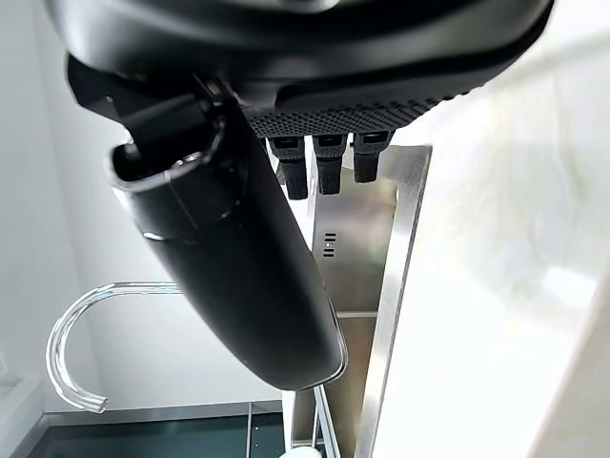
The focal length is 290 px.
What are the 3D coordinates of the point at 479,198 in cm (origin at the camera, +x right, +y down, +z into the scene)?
(7.5, -1.7, 12.3)

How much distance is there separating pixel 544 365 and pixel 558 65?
95mm

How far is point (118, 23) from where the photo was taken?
0.040 meters

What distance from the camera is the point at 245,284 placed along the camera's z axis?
64mm

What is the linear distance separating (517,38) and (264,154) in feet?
0.163

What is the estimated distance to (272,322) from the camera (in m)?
0.071

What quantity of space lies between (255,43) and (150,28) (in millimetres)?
15

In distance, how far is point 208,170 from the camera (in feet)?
0.167

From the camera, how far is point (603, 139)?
0.078 metres

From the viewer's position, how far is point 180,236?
2.23 inches

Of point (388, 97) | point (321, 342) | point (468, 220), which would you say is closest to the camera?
point (388, 97)

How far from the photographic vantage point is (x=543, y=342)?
91mm

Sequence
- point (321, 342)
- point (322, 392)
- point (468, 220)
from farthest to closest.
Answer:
point (322, 392), point (468, 220), point (321, 342)

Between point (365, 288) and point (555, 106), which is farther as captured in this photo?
point (365, 288)

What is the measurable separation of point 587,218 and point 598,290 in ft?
0.066

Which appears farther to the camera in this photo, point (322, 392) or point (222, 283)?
point (322, 392)

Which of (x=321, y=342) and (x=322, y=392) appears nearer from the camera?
(x=321, y=342)

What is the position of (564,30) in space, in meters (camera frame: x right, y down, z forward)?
(0.080, -0.064, 0.087)

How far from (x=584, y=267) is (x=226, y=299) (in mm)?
99

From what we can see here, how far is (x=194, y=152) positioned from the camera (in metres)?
0.054

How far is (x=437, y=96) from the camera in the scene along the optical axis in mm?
61

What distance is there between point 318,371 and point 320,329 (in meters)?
0.017

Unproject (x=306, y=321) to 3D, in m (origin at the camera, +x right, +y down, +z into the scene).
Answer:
(0.000, 0.022, 0.077)
